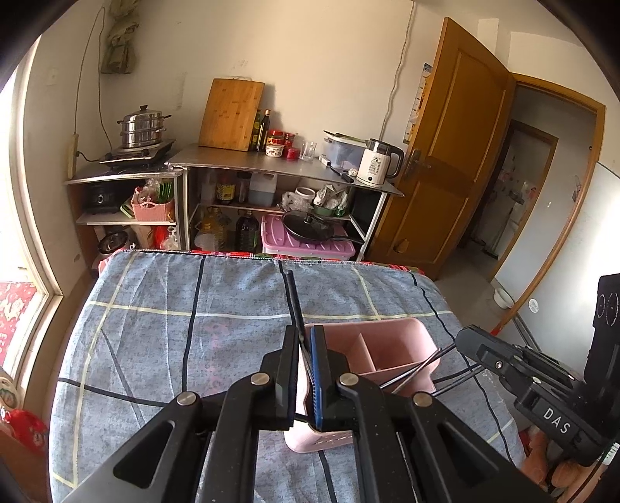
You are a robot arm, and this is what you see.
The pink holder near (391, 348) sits 10 in from the camera.
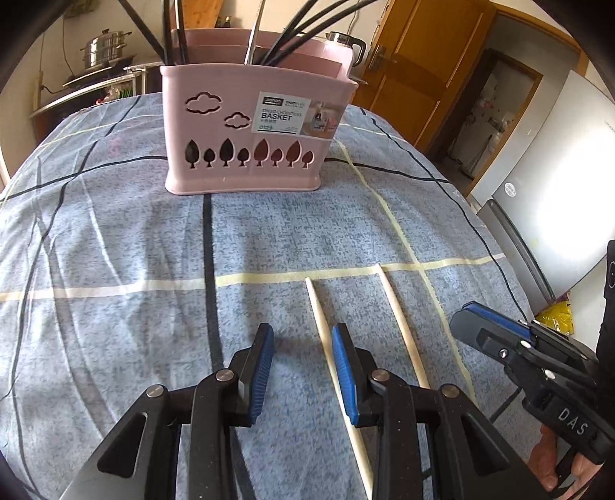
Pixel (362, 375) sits 3 in from the camera.
